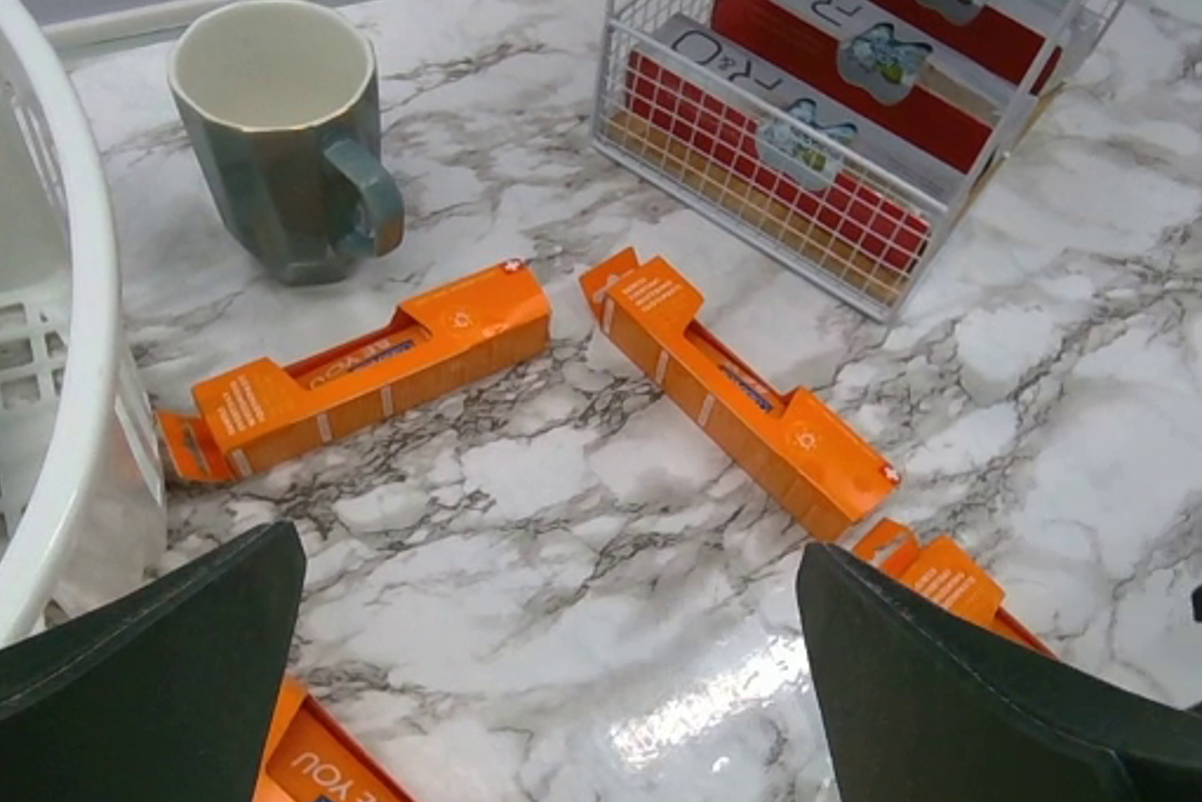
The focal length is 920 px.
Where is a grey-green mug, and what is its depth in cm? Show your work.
Pixel: (271, 74)
Endpoints: (248, 1), (341, 277)
Size in the image = √((341 − 248)² + (277 − 1)²) = 291 px
Actual size ≈ 12.6 cm
Depth = focal length × actual size ÷ size in the image = 920 × 12.6 ÷ 291 = 39.8 cm
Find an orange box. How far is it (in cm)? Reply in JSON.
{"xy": [803, 455], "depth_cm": 40.1}
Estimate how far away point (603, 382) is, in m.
0.450
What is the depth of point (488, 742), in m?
0.362
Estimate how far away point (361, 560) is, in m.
0.394
